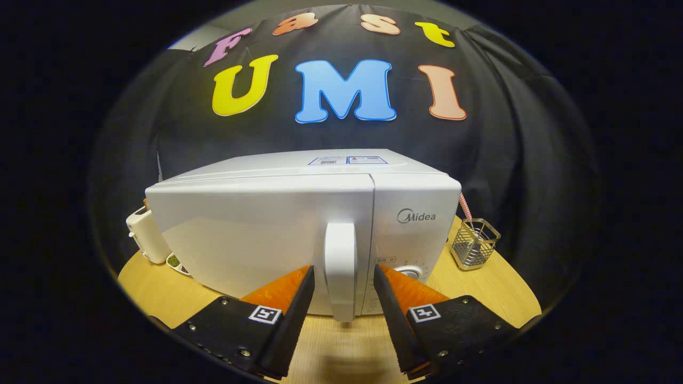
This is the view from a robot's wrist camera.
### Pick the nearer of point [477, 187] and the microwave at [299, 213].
the microwave at [299, 213]

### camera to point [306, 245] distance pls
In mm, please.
125 mm

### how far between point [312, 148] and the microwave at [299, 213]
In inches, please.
19.5 in

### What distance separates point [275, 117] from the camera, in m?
0.512 m

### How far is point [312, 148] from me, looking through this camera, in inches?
21.9 in

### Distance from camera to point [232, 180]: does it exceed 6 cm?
yep

